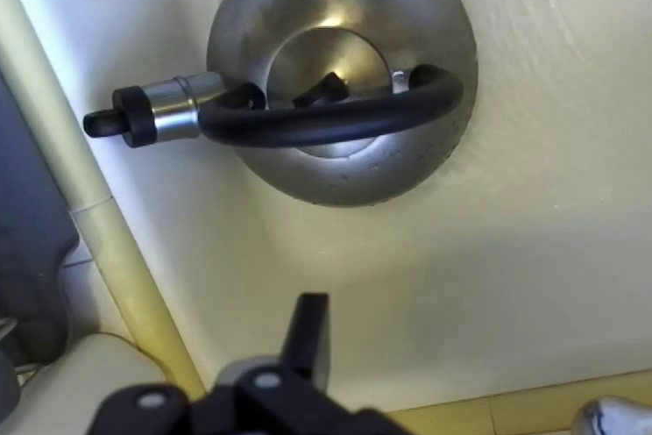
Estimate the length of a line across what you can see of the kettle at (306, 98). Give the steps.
True size ≈ 16.8 cm
Endpoints: (220, 5), (396, 195)
Size in the image = sqrt((396 - 220)^2 + (195 - 5)^2) = 259 px
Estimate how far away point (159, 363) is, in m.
0.431
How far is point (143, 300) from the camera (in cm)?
42.1
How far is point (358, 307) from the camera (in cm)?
52.7
